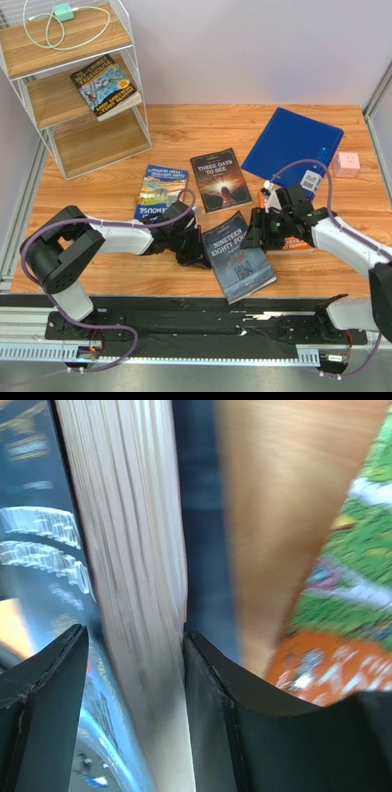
For this photo, is point <150, 686> or point <148, 500> closer to the camera?
Point <148, 500>
Camera-to-dark book near <132, 522> range?
132 millimeters
Point <113, 493> or point <62, 770>, which one's closer?
Point <62, 770>
Depth ordering question: point <144, 424> in front of point <228, 529> relative to the camera?
Yes
